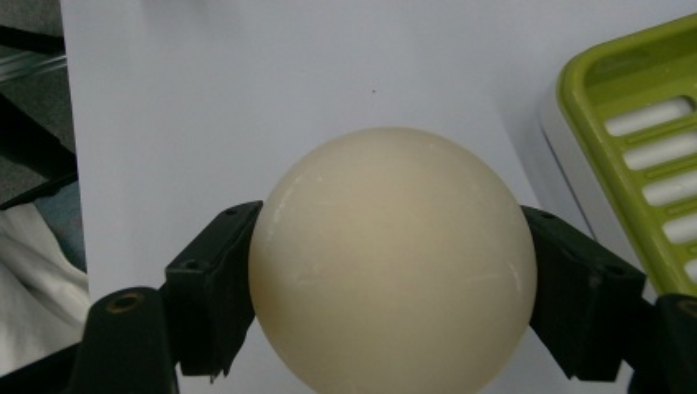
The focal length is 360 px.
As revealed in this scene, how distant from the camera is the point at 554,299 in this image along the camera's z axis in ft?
0.246

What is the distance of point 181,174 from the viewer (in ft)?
0.635

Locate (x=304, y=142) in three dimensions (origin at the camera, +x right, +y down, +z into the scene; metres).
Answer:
(-0.023, -0.029, 0.191)

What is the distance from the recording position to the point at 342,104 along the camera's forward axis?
19.5 centimetres

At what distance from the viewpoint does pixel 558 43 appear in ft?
0.622

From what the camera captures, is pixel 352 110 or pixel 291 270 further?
pixel 352 110

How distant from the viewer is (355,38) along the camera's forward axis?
20.5cm

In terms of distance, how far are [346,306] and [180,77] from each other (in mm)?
195

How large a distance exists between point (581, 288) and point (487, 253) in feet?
0.058

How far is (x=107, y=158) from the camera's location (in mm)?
200

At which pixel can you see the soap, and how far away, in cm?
(393, 263), 7.1 cm

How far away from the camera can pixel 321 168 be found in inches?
2.96

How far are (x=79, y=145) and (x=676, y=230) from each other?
0.305m

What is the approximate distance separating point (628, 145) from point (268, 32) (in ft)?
0.657

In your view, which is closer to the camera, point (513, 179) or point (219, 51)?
point (513, 179)

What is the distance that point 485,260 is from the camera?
7.3 centimetres

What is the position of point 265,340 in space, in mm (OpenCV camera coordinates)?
(-39, 68, 167)

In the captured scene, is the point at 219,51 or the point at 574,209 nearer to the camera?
the point at 574,209
